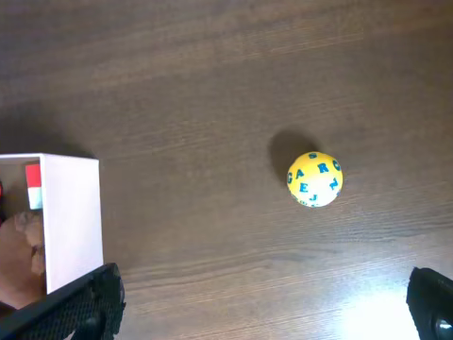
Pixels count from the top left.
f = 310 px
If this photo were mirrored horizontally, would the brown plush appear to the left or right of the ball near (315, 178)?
Right.
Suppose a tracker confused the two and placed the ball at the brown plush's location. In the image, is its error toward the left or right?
Left.
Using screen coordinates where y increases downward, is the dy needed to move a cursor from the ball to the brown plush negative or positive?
Positive.
